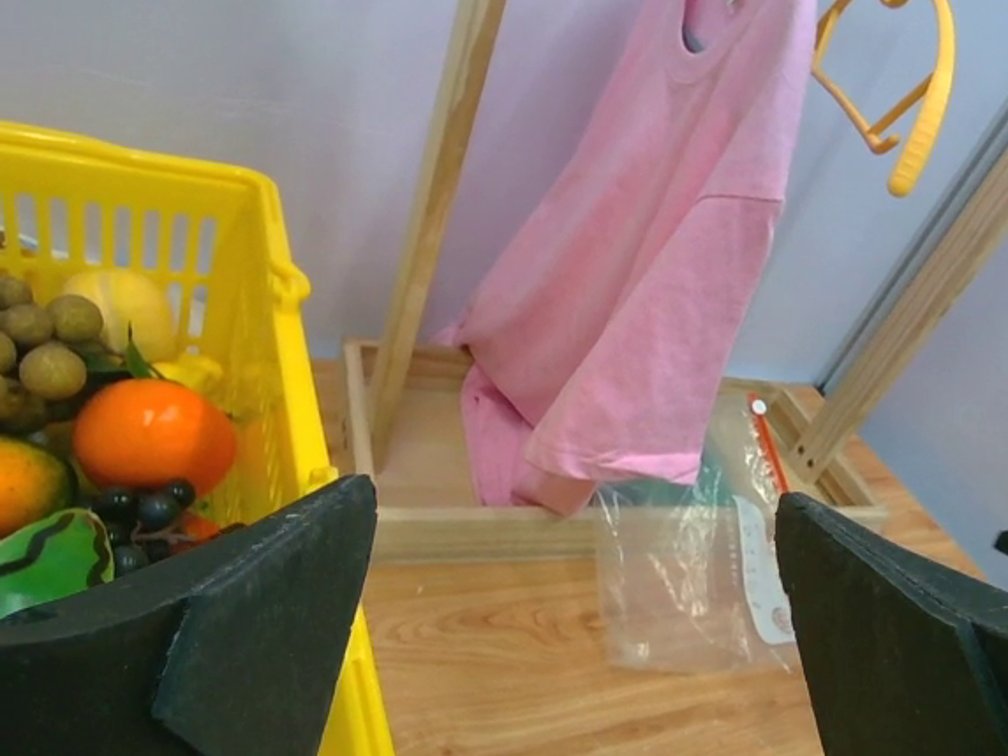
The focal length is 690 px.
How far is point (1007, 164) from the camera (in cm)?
63.1
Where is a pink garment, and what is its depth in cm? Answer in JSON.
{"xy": [663, 284], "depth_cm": 36.1}
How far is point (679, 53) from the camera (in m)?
0.441
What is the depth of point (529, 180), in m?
0.687
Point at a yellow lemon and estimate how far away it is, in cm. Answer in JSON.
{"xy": [131, 300], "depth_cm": 41.7}
